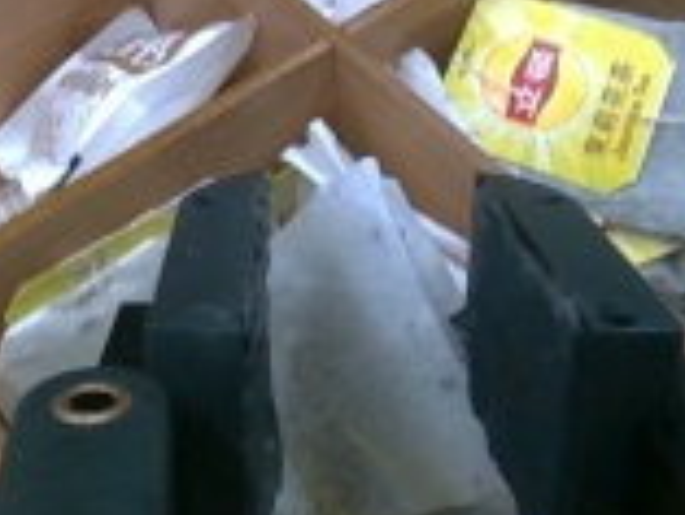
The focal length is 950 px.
camera to pixel (290, 281) longer than camera to pixel (621, 451)? True or false? -> True
Depth reading at pixel (215, 146)? Measure in cm. Roughly is fine. Write numbers in words. -> Thirteen centimetres
What is the distance between the grey tea bag @ (355, 364) and pixel (359, 216), measured point to point? Measure in cm. Roughly is fine. Write numbers in words. -> Two centimetres
Is pixel (176, 6) in front of the grey tea bag @ (355, 364), as seen from the camera? True or false? -> False
Find which of pixel (359, 216) and pixel (551, 63) lies farther from the camera. -> Pixel (551, 63)
